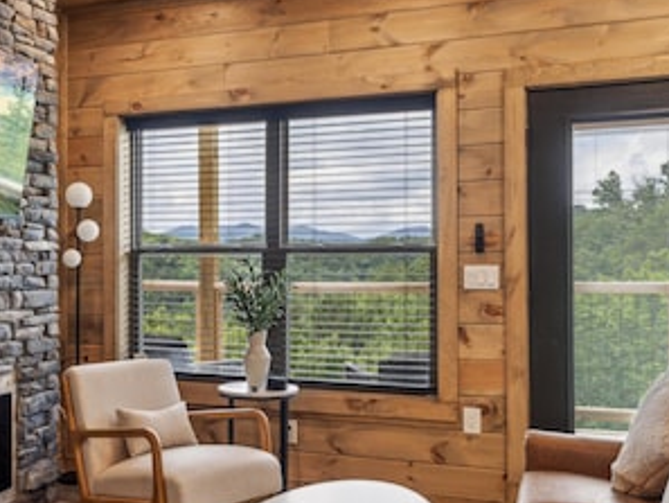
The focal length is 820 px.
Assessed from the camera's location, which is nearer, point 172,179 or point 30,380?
point 30,380

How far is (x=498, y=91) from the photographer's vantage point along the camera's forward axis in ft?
14.3

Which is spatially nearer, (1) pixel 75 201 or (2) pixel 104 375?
(2) pixel 104 375

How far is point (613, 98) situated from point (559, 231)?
676 mm

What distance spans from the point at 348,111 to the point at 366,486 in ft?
7.38

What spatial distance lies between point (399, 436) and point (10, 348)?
211 cm

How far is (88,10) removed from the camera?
500 centimetres

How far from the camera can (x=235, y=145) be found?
4866mm

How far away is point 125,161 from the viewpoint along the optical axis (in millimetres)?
4992

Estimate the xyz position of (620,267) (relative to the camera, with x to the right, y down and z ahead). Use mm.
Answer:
(1370, 83, 4264)

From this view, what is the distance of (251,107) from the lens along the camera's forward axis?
476 centimetres

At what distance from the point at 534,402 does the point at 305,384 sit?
3.98 feet

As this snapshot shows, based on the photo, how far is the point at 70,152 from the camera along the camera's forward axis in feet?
16.4

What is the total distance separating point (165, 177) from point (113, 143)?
38 cm

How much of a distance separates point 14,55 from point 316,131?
5.58ft

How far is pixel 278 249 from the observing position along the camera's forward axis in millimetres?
4749

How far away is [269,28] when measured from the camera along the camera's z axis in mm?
4703

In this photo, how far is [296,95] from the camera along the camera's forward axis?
4.63 meters

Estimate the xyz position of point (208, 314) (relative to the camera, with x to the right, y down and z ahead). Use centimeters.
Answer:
(-76, 38, 487)

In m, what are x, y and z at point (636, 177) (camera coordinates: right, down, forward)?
(1.44, -0.35, 4.27)

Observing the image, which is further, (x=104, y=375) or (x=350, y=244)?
(x=350, y=244)
